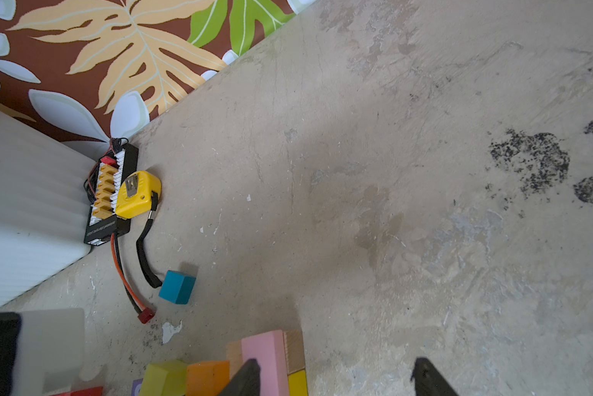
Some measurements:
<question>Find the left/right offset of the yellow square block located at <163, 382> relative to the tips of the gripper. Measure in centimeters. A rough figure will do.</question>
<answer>15 left</answer>
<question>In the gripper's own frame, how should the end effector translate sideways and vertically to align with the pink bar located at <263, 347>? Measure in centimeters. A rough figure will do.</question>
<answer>5 left / 8 down</answer>
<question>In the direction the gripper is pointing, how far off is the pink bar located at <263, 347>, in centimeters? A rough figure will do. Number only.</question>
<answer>8</answer>
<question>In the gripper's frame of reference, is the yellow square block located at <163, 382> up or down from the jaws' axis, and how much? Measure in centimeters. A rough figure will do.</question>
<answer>14 down</answer>
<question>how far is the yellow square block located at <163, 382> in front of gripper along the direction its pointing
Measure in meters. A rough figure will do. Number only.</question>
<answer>0.09</answer>
